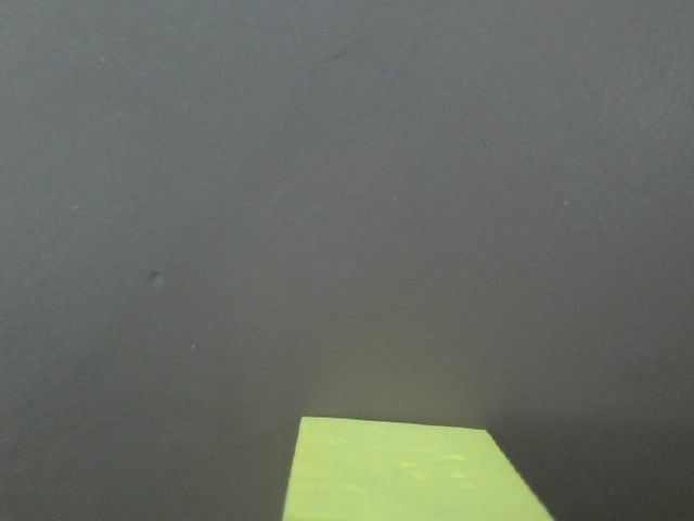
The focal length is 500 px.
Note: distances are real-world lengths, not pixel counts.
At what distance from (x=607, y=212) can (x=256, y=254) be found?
0.118 m

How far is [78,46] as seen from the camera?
0.162m

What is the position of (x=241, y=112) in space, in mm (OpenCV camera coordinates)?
(-35, -49, 164)

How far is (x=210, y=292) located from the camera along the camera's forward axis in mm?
167

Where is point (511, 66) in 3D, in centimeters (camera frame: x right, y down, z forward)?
(5.4, -6.4, 16.5)

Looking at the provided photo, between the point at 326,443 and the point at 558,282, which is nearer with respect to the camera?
the point at 326,443

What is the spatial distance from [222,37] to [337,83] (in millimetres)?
40

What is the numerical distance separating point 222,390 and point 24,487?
0.075 meters

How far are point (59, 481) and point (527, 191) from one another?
184 millimetres

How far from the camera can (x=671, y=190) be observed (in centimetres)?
16.8

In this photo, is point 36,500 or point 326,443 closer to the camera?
point 326,443

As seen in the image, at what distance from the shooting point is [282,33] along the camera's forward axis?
0.163 m

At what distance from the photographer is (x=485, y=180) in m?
0.167

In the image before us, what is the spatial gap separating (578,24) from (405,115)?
65 millimetres

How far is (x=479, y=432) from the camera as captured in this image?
0.167 meters

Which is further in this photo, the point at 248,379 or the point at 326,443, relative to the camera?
the point at 248,379

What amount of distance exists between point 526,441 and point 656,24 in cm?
14.5

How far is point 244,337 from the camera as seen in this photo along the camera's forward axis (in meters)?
0.167

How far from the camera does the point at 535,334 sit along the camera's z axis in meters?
0.169

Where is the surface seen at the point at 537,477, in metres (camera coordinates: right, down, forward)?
(0.064, 0.073, 0.171)

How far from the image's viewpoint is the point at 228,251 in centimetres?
16.6
